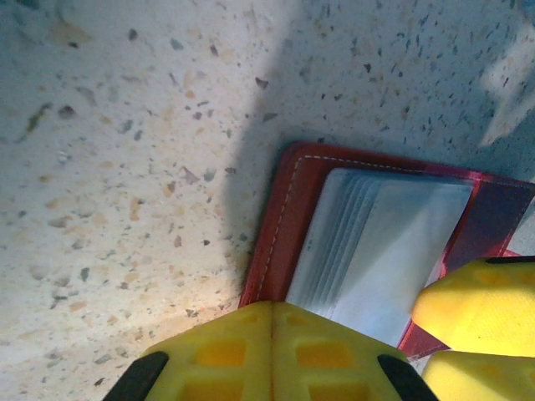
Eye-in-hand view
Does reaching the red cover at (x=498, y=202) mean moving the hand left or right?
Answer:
Looks like right.
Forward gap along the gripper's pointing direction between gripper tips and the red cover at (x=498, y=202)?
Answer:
That'd be 73 millimetres.
